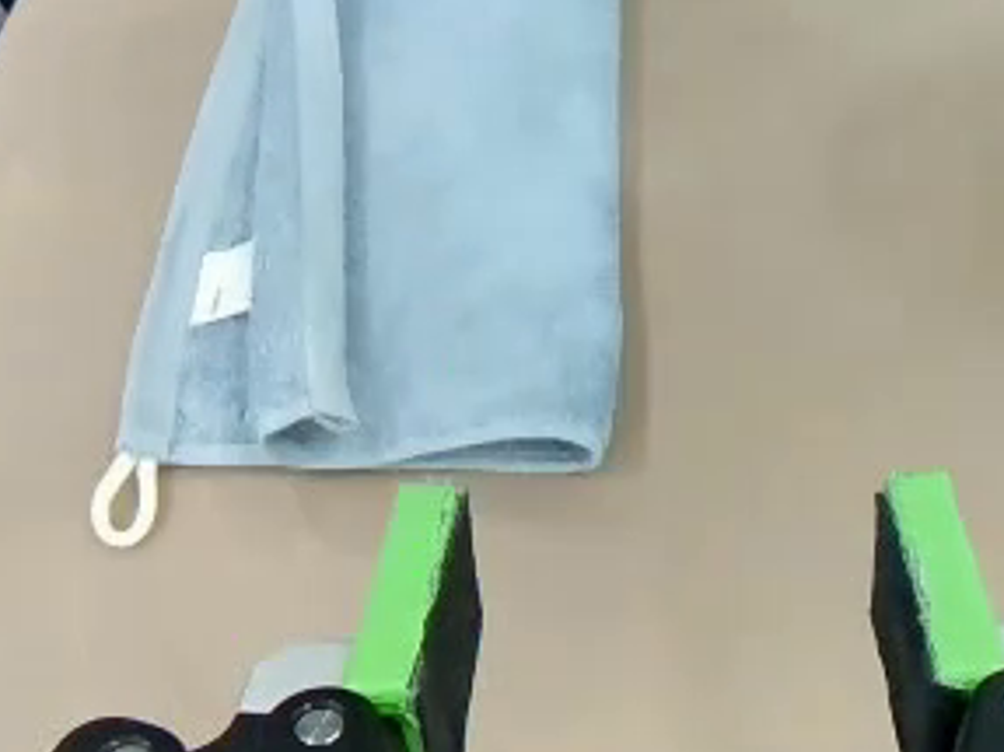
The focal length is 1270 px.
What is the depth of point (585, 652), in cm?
37.8
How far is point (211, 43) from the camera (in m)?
0.527
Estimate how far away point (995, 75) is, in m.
0.548
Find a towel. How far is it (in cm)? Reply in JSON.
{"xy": [386, 288], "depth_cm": 45.3}
